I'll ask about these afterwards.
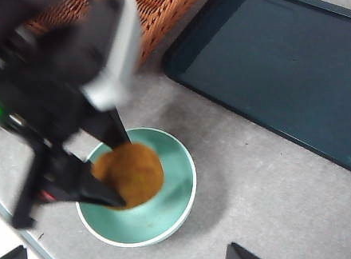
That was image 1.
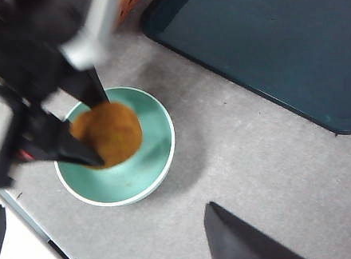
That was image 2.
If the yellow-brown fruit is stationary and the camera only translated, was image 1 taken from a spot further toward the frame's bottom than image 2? no
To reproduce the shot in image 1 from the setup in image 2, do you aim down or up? up
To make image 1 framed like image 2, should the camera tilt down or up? down
